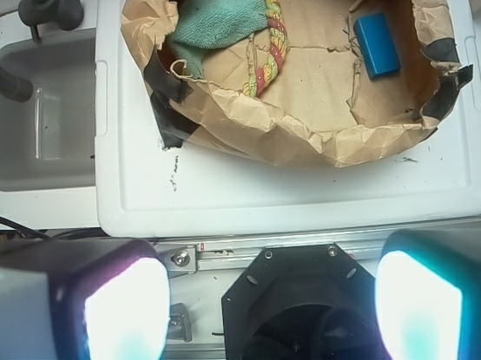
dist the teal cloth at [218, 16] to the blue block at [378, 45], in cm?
16.3 cm

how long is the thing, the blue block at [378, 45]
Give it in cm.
6.7 cm

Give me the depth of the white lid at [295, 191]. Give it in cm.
29.1 cm

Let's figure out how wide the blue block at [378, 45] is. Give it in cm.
3.4 cm

